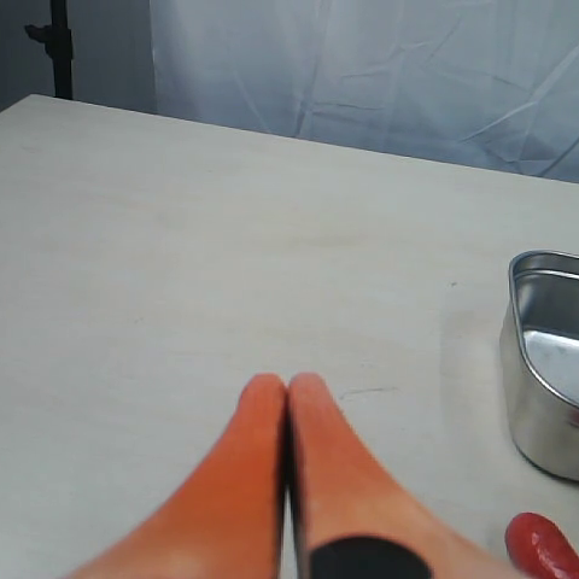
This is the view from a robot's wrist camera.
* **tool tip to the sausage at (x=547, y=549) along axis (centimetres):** 10.3
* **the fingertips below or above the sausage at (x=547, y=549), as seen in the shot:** above
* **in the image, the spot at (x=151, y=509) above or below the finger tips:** below
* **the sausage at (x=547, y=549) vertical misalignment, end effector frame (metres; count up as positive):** -0.140
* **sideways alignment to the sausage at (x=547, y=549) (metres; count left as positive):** -0.117
